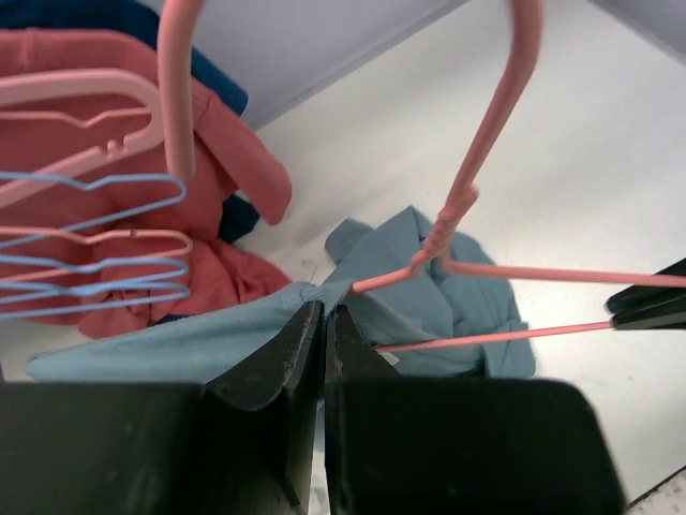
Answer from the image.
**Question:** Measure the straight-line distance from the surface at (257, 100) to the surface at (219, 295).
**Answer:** 345 mm

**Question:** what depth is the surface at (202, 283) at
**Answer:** 571 mm

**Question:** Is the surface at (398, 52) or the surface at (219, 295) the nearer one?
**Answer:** The surface at (219, 295)

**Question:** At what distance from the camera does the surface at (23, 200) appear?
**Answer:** 385 mm

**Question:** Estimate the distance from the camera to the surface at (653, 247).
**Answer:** 520 mm

